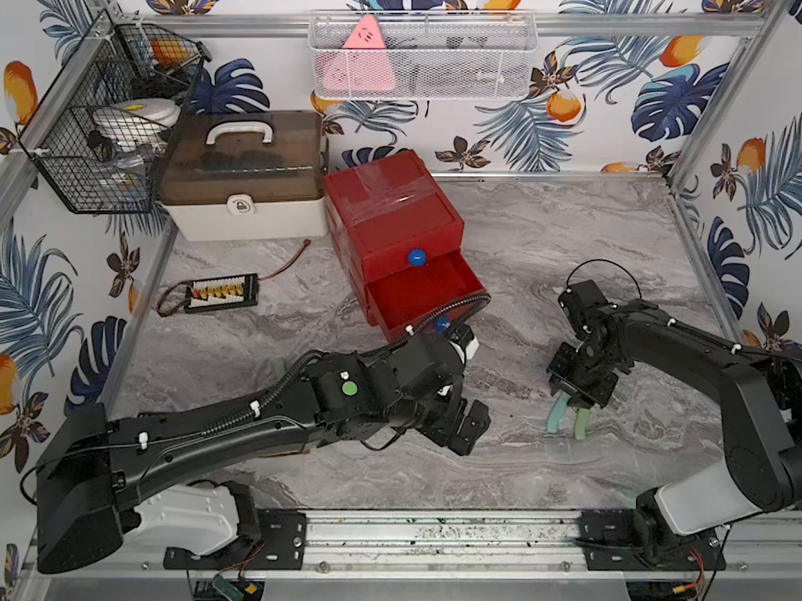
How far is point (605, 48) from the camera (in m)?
1.010
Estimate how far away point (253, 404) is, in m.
0.469
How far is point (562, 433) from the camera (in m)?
0.868
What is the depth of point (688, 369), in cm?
55.7
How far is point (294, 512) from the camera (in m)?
0.789
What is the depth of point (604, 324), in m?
0.683
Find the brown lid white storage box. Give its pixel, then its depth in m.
(222, 177), 0.989 m
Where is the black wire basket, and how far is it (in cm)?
(102, 141), 86.2 cm
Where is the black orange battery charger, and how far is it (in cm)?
(221, 293), 101.2 cm
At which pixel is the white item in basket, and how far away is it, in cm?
(142, 126), 81.7 cm
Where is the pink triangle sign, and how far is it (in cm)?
(367, 37), 90.1 cm
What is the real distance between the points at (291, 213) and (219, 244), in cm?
20.3
